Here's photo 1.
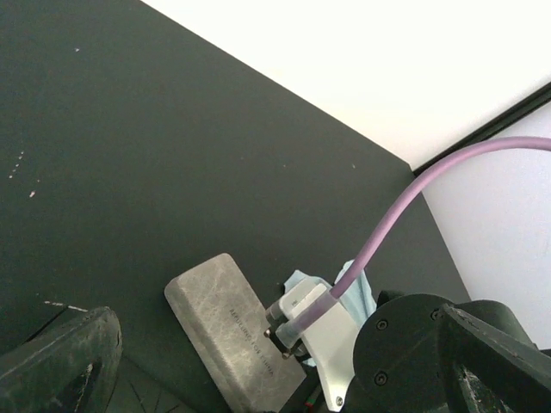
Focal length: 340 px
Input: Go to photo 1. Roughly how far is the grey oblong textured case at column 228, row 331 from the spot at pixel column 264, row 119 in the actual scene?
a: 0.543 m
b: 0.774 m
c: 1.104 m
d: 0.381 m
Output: d
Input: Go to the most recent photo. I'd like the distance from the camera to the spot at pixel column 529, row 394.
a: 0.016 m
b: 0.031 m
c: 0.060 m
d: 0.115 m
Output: c
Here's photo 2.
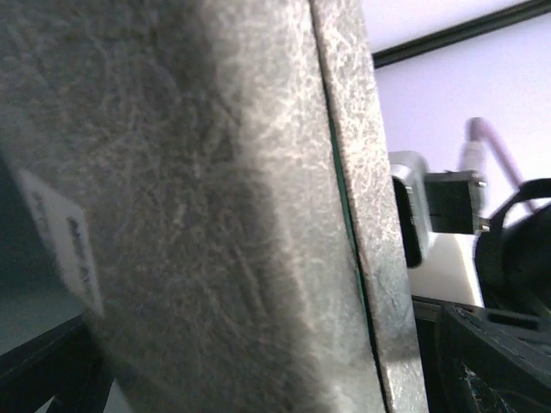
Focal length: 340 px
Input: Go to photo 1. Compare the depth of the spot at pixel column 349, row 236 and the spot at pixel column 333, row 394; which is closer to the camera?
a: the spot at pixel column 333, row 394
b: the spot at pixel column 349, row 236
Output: a
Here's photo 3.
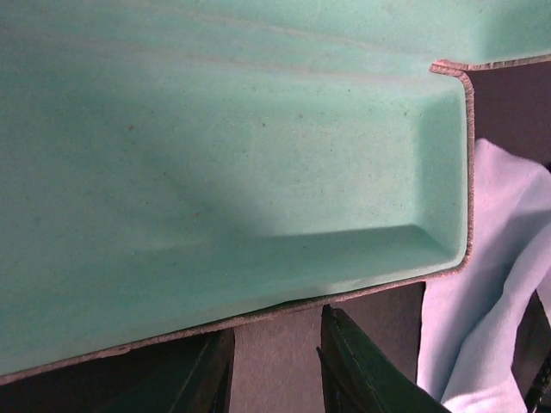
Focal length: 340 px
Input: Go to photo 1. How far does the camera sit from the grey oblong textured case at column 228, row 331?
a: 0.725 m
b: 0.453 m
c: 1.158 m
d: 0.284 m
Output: d
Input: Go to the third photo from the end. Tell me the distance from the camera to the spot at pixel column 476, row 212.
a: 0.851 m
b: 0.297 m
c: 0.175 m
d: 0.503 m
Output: a
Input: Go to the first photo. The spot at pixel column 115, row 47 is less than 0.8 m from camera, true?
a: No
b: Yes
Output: b
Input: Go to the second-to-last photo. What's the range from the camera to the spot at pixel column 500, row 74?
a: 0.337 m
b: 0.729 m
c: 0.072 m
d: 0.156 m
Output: b
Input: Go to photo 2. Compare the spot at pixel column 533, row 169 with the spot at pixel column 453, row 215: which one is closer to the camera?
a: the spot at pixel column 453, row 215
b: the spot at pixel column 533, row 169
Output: a
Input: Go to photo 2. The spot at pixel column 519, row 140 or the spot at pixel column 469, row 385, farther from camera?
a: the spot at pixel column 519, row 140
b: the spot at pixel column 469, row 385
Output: a
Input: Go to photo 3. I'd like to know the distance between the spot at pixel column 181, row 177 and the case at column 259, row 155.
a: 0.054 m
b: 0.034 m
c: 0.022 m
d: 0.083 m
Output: c
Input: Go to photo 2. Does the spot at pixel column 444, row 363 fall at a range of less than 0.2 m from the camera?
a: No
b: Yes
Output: b
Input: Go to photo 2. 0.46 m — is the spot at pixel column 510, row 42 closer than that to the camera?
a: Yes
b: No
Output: b
